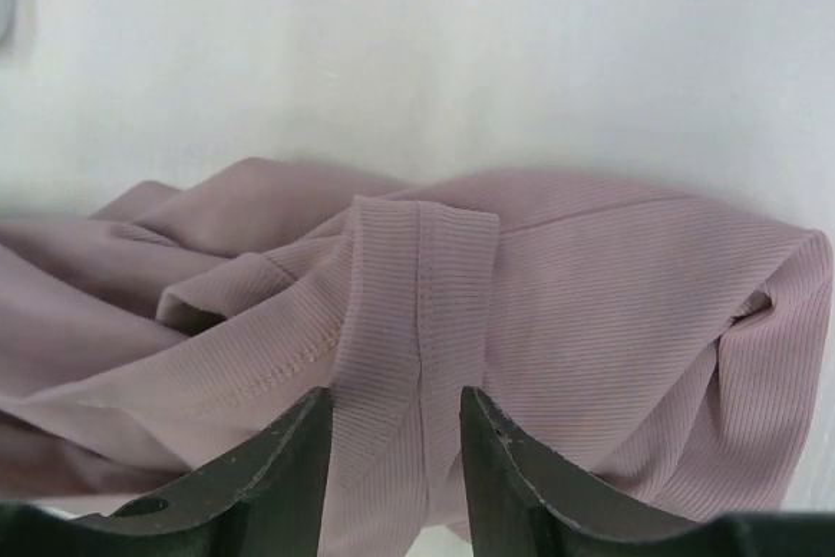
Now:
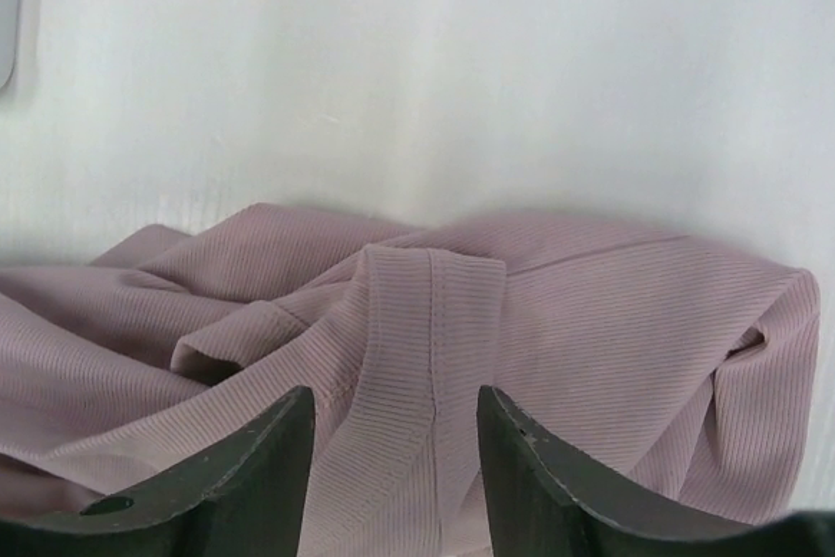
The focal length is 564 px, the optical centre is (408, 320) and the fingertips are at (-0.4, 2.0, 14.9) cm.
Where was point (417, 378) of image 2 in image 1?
[402, 332]
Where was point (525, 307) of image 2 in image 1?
[521, 265]
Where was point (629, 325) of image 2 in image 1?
[628, 286]
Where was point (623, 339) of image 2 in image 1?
[622, 301]
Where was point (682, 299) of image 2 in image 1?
[685, 260]
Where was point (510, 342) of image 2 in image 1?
[502, 299]
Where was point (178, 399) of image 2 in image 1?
[159, 348]
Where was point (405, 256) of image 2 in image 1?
[392, 207]
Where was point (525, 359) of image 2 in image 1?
[519, 318]
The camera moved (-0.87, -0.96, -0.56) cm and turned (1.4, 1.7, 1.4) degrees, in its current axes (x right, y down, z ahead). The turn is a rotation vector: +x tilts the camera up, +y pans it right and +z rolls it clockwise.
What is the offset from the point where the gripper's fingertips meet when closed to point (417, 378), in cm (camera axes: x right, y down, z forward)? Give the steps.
Match in image 1: (402, 332)
Lens distortion: small
Without the rotation = (402, 332) rotated by (-1.4, -1.7, -1.4) degrees = (386, 346)
Disparity in y = 346 − 378 = -32 px
Pixels from centre = 346 − 320 = 26 px
Depth = (focal length × move down − pixels from centre × move ahead) ÷ disparity = (564 × (-0.96) − 26 × (-0.56)) ÷ (-32) = (-541.44 − (-14.56)) ÷ (-32) = -526.88 ÷ (-32) = 16.5 cm
Right of the camera = (x − centre x) × depth ÷ focal length = (417 − 408) × 16.5 ÷ 564 = 0.3 cm
Down from the camera = (y − centre y) × depth ÷ focal length = (378 − 320) × 16.5 ÷ 564 = 1.7 cm
Offset = (right, down, depth) − fingertips = (0.3, 1.7, 16.5) − (-0.4, 2.0, 14.9) = (0.7, -0.3, 1.6) cm
If I closed now, would that point be between the fingertips? maybe
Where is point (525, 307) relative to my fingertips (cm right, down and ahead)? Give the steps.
Match in image 1: (521, 265)
Lens distortion: small
Without the rotation = (521, 265) rotated by (-1.4, -1.7, -1.4) degrees = (502, 277)
Disparity in y = 277 − 307 = -30 px
Pixels from centre = 277 − 320 = -43 px
Depth = (focal length × move down − pixels from centre × move ahead) ÷ disparity = (564 × (-0.96) − (-43) × (-0.56)) ÷ (-30) = (-541.44 − 24.08) ÷ (-30) = -565.52 ÷ (-30) = 18.9 cm
Right of the camera = (x − centre x) × depth ÷ focal length = (525 − 408) × 18.9 ÷ 564 = 3.9 cm
Down from the camera = (y − centre y) × depth ÷ focal length = (307 − 320) × 18.9 ÷ 564 = -0.4 cm
Offset = (right, down, depth) − fingertips = (3.9, -0.4, 18.9) − (-0.4, 2.0, 14.9) = (4.3, -2.4, 4.0) cm
If I closed now, would that point be between the fingertips? no
